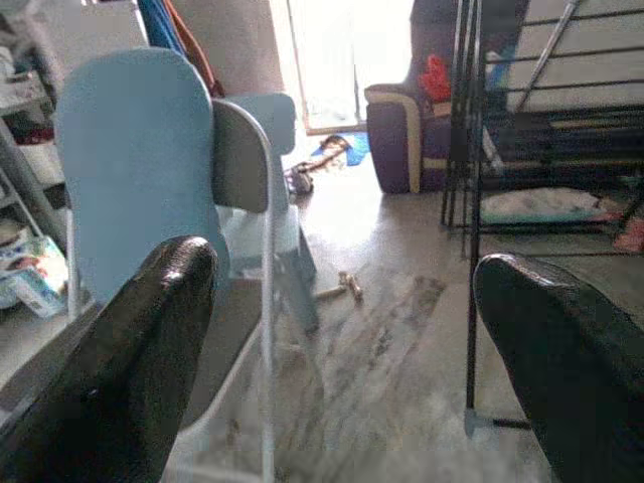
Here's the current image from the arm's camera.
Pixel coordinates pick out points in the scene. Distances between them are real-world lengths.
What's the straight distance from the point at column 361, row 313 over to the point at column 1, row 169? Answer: about 136.4 cm
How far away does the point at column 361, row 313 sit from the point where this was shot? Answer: about 116.9 cm
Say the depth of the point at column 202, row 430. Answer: about 53.2 cm
